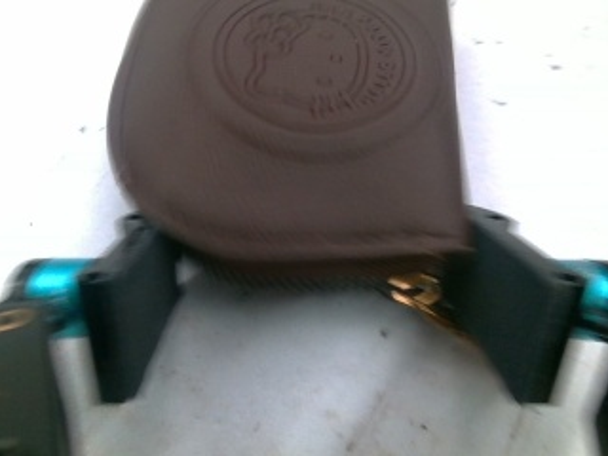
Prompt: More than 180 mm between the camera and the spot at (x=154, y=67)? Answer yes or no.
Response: No

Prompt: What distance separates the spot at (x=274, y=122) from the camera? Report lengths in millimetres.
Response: Around 84 mm

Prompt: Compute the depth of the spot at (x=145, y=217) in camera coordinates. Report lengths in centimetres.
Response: Around 8.2 cm

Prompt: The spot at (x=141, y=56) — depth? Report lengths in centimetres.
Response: Around 8.9 cm

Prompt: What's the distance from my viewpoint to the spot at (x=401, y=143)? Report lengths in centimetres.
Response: Around 8.4 cm

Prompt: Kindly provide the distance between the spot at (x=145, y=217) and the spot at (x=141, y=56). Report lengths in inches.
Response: Around 1.5 in

